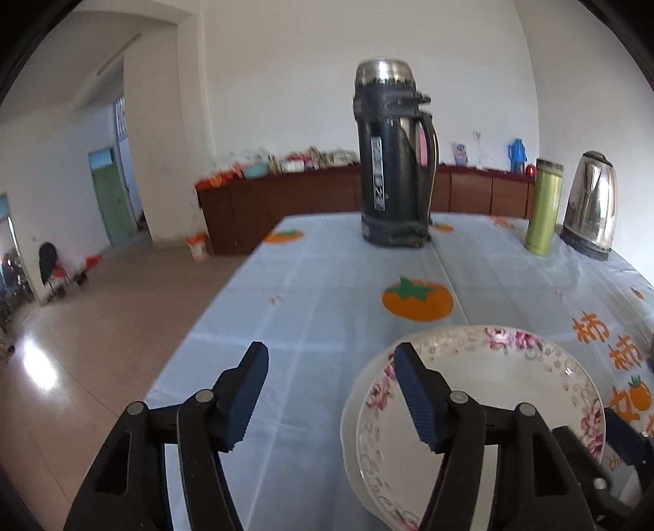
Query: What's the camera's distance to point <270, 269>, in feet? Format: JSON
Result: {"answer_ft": 1.3}
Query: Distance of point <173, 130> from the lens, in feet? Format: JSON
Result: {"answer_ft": 7.3}
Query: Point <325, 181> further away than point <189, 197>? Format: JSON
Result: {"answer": false}
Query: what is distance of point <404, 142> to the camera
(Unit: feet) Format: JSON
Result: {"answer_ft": 1.1}
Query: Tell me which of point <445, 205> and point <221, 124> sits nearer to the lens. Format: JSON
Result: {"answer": "point <445, 205>"}
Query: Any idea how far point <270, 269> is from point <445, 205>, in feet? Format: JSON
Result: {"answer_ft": 6.4}
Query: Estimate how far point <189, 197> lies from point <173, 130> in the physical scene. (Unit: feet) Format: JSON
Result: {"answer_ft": 3.0}
